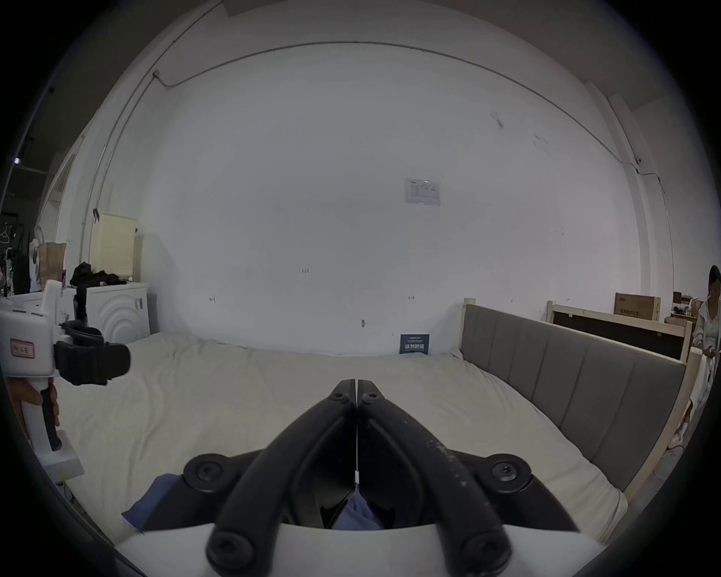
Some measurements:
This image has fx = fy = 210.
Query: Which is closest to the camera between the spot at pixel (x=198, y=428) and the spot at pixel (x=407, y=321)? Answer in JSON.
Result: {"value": "spot at pixel (x=198, y=428)"}
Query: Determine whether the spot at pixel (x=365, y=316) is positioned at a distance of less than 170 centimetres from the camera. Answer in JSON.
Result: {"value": true}
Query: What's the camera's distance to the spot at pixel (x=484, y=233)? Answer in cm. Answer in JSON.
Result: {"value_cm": 119.8}
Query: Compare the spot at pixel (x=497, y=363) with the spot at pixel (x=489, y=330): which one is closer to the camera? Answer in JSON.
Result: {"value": "spot at pixel (x=497, y=363)"}
